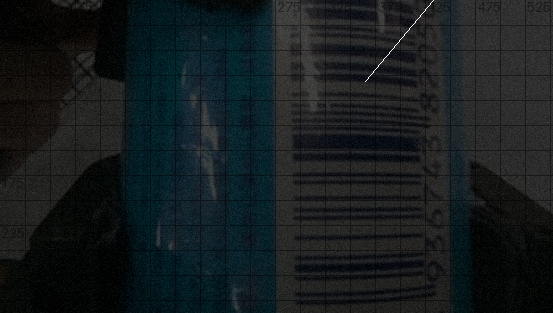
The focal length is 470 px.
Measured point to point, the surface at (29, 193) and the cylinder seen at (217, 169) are 10 in apart.
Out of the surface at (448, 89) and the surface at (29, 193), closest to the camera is the surface at (448, 89).
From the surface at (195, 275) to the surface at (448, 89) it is 2 in.
